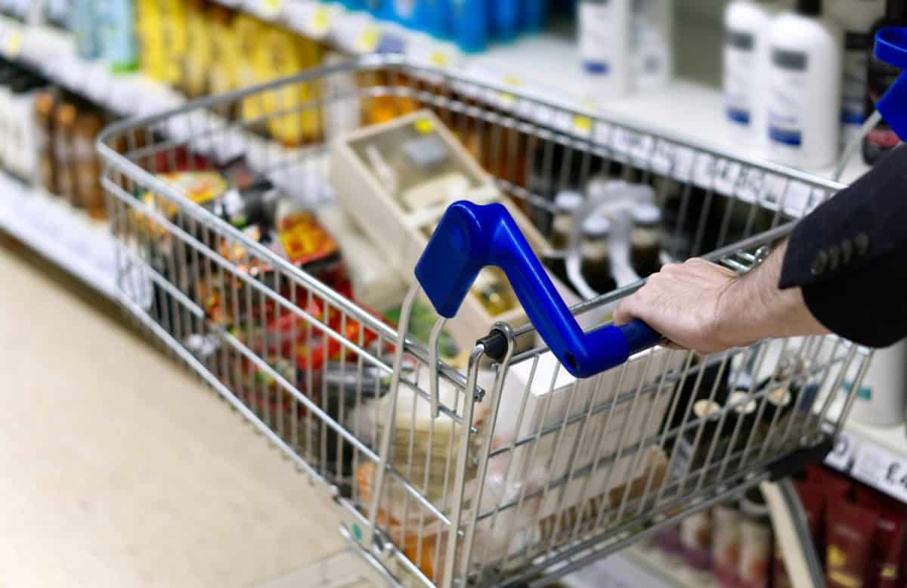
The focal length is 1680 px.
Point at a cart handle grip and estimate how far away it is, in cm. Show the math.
Pixel: (527, 280)
Edge pixels: (435, 230), (626, 360)
Size in the image = sqrt((626 - 435)^2 + (360 - 230)^2) = 231 px
Physical size: about 18.2 cm
Distance = focal length * physical size / size in the image = 1680 * 18.2 / 231 = 132.4 cm
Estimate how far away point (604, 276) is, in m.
1.783
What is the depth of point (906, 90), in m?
1.426
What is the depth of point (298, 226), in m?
1.914
